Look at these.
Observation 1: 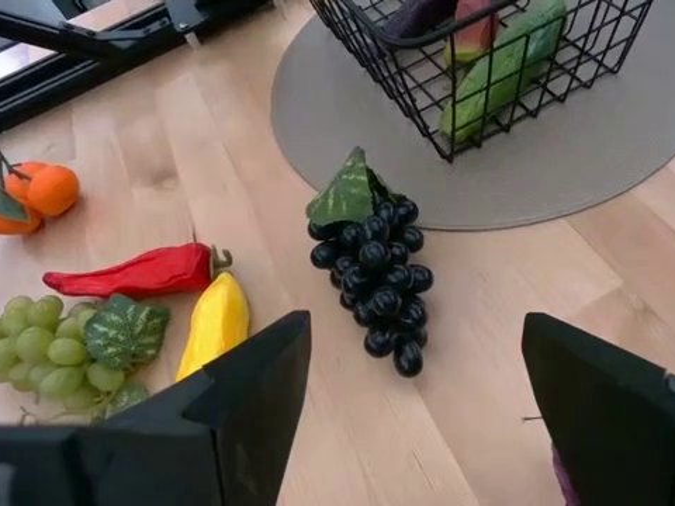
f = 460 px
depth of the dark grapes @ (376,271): 25 cm
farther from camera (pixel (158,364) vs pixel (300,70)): Pixel (300,70)
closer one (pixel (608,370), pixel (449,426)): Pixel (608,370)
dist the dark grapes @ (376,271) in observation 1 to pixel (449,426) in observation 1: 9 cm
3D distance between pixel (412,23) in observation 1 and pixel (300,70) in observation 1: 12 cm
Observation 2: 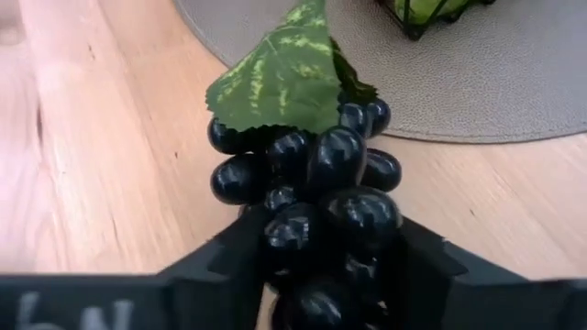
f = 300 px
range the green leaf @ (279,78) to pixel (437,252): 7 cm
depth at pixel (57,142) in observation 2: 16 cm
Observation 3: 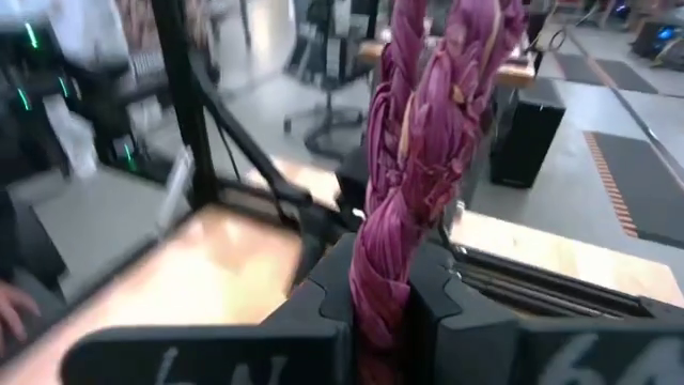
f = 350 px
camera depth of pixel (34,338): 41 cm
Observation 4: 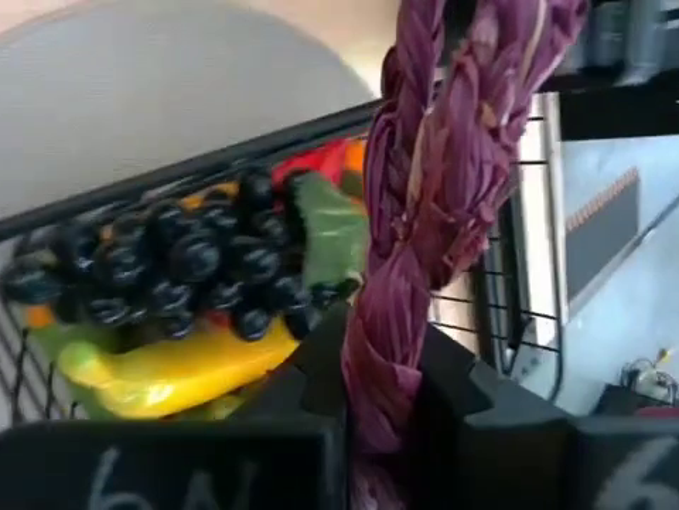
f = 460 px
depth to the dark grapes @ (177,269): 18 cm
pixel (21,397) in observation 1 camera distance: 34 cm
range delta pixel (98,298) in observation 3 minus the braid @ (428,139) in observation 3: 41 cm
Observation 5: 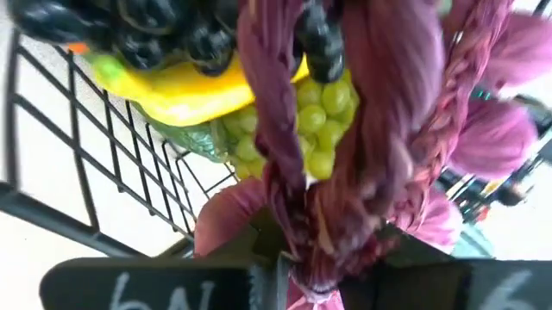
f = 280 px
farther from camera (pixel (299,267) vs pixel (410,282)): Pixel (299,267)
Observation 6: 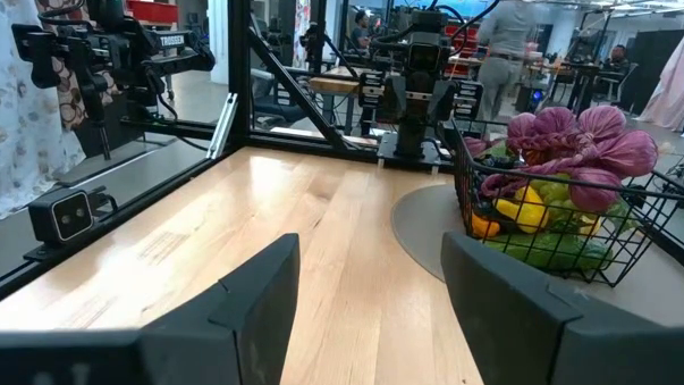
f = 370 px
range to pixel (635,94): 431 cm
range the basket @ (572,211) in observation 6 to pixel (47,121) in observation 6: 291 cm
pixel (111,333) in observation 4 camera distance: 18 cm
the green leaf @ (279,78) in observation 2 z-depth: 10 cm
